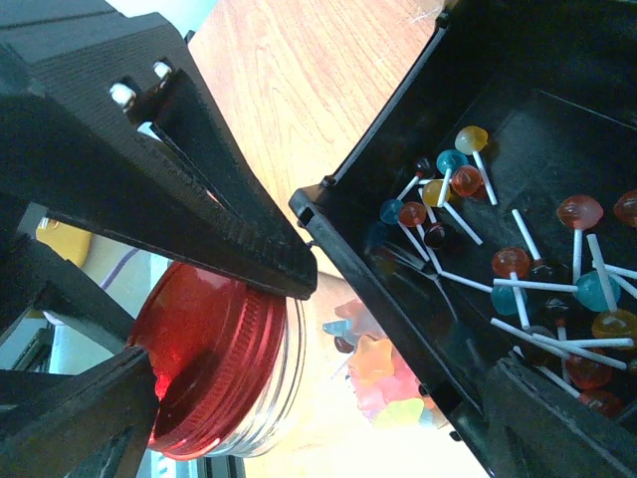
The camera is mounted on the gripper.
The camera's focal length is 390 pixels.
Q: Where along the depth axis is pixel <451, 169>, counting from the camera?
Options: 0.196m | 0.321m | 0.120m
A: 0.196m
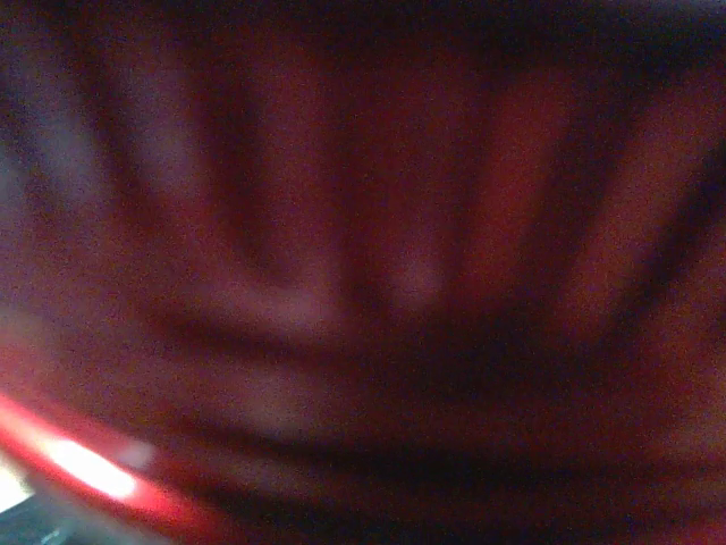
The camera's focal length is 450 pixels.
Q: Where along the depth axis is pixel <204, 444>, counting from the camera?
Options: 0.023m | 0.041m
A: 0.041m
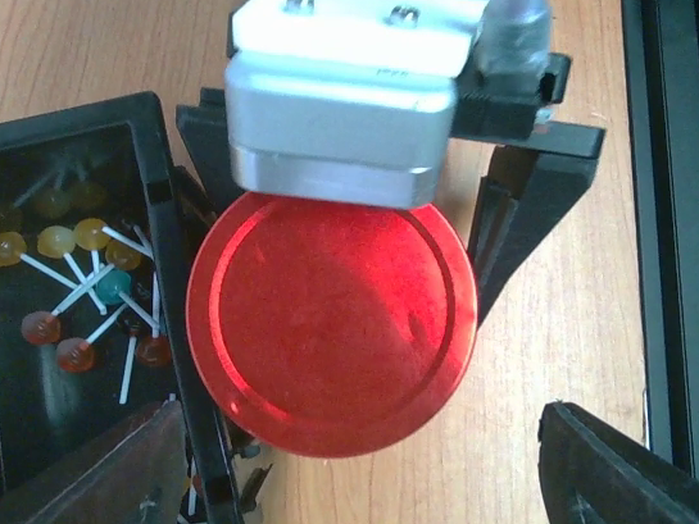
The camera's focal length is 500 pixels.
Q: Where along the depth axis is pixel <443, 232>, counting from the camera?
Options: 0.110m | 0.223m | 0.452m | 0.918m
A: 0.110m
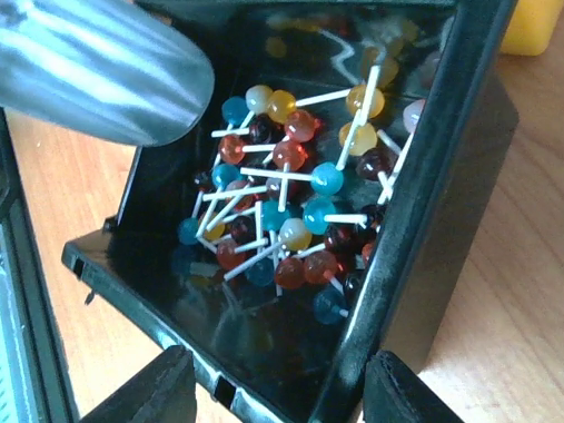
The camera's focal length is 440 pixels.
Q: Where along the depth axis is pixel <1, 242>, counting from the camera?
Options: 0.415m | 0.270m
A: 0.415m
